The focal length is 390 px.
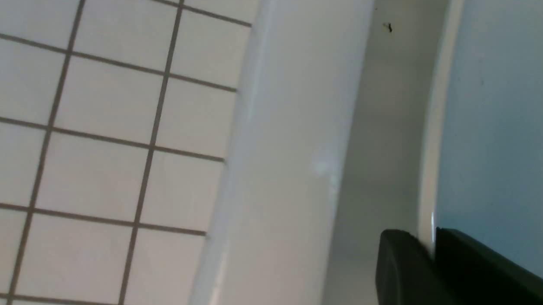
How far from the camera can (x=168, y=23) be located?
0.642ft

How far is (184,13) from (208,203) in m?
0.096

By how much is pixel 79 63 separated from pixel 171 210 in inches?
3.18

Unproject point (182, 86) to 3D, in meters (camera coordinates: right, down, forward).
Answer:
(-0.044, -0.032, 0.194)

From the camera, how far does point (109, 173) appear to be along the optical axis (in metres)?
0.181

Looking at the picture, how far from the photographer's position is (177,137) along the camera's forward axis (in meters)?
0.191

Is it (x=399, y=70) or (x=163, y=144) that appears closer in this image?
(x=163, y=144)

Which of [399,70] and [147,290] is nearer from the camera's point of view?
[147,290]

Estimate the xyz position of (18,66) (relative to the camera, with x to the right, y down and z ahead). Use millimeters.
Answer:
(-114, -39, 177)

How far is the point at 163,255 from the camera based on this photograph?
0.600ft

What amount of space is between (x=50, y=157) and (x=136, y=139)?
0.123 feet

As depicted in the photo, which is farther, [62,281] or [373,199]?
[373,199]

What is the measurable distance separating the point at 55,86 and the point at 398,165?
17.6 cm

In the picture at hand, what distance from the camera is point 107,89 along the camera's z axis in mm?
185

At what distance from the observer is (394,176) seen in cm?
21.6

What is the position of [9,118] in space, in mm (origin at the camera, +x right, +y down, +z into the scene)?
(-116, -15, 174)

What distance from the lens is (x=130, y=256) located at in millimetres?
180

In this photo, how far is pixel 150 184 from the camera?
186 millimetres

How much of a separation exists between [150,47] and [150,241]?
9.4 cm

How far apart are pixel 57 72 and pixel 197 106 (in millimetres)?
64

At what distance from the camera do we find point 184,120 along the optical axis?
0.192 m
